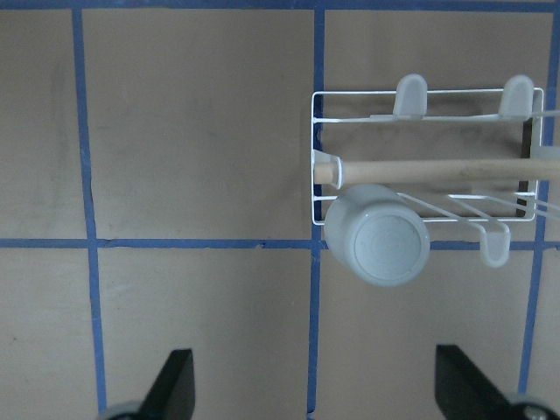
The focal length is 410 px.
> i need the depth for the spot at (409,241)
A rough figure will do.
11 inches
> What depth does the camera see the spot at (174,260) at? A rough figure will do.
17 inches
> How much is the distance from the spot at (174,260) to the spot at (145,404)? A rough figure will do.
13 inches
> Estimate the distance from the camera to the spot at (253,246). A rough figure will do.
17 inches
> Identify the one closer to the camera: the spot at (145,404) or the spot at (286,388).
the spot at (145,404)
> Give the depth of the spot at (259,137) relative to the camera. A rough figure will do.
16 inches
